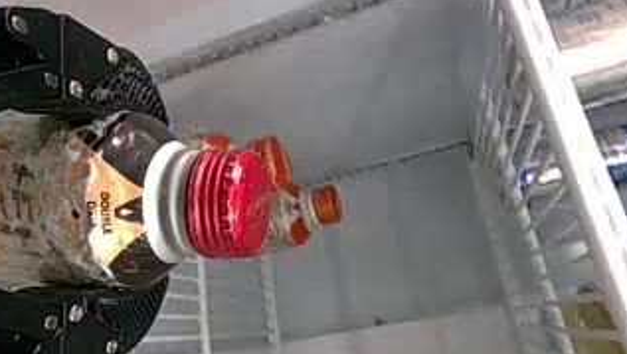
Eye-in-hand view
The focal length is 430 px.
Is the bottle at <68, 200> more distant from the camera than 6 centimeters? True or false?
true
Which of the two, the spot at pixel <341, 38> or the spot at pixel <111, 14>, is further from the camera? Answer in a sentence.
Of the spot at pixel <341, 38> and the spot at pixel <111, 14>, the camera is farther from the spot at pixel <341, 38>.
How far is the spot at pixel <125, 311> from where the picture was taken (cm)? Answer in a sentence.
The spot at pixel <125, 311> lies at roughly 14.3 centimeters from the camera.
how far apart the bottle at <68, 200> and the spot at pixel <101, 169>
Use cm. Answer in a sentence.
The vector from the bottle at <68, 200> to the spot at pixel <101, 169> has a length of 1.4 centimeters.
Work out which of the spot at pixel <313, 265> and the spot at pixel <453, 66> is closer to the camera. Answer in a sentence.
From the camera's viewpoint, the closer of the spot at pixel <313, 265> and the spot at pixel <453, 66> is the spot at pixel <453, 66>.
distance from camera to the spot at pixel <117, 311> (cm)? Answer in a sentence.
The camera is separated from the spot at pixel <117, 311> by 14.0 centimeters.
How far is the spot at pixel <341, 38> located from the spot at pixel <453, 66> (cm)? Answer in a sentence.
Between the spot at pixel <341, 38> and the spot at pixel <453, 66>, the distance is 11.1 centimeters.
